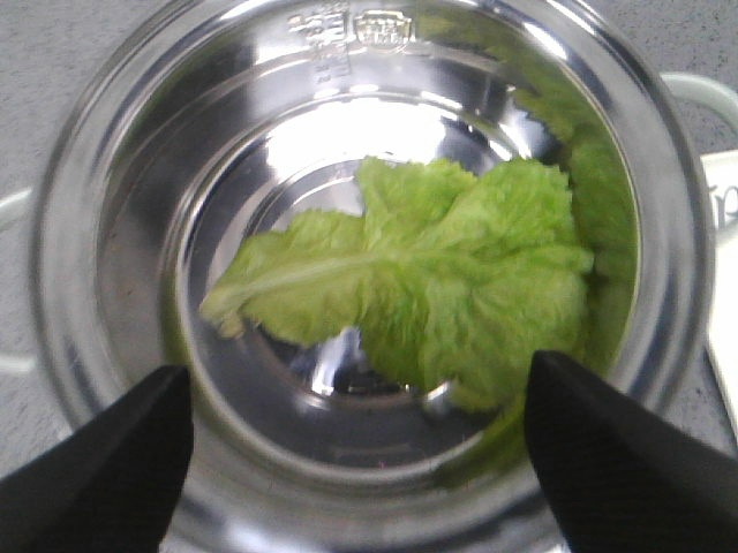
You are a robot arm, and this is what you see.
Of the two, the surface at (609, 368) and the surface at (487, 289), which one is farther back?

surface at (487, 289)

So how far away from us is the surface at (469, 251) in this picture? (in cm) Just the number.

25.4

Estimate the camera's range to the surface at (564, 96). (in cm) Just the number.

23.2

the depth at the surface at (257, 153)? (in cm) Just the number.

29.8

